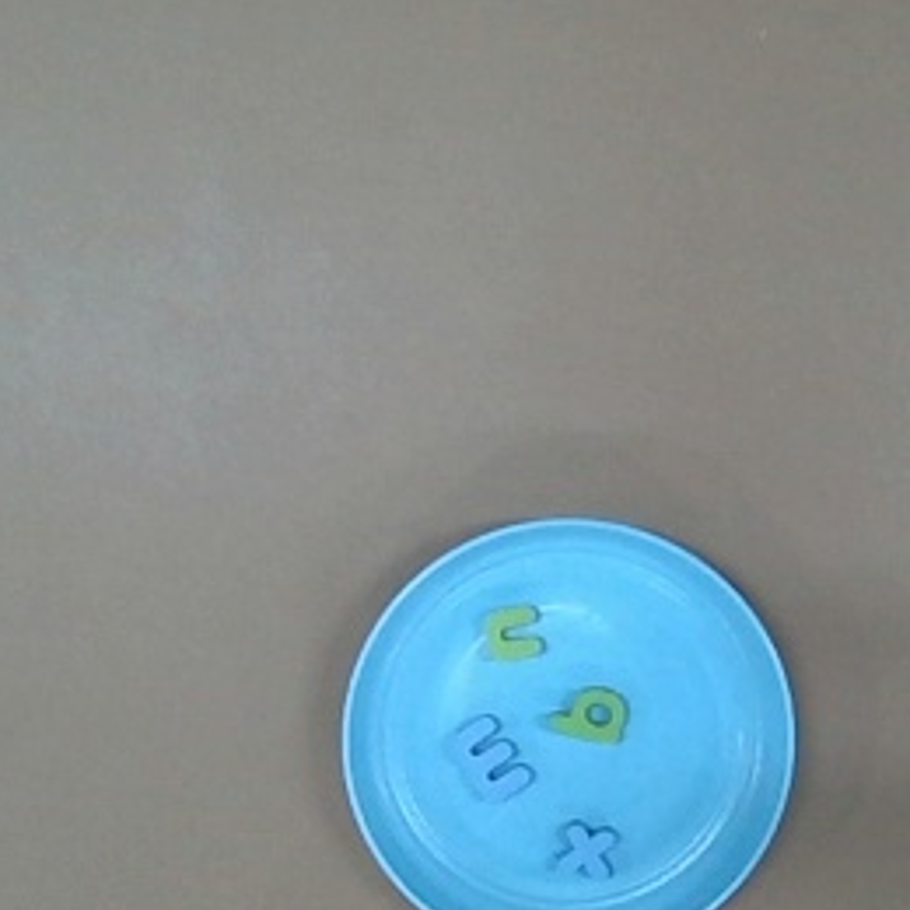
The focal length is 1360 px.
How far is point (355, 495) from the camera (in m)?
0.612
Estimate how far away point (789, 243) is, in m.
0.606
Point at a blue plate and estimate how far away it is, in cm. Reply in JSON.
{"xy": [568, 701], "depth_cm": 61.9}
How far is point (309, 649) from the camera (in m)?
0.618
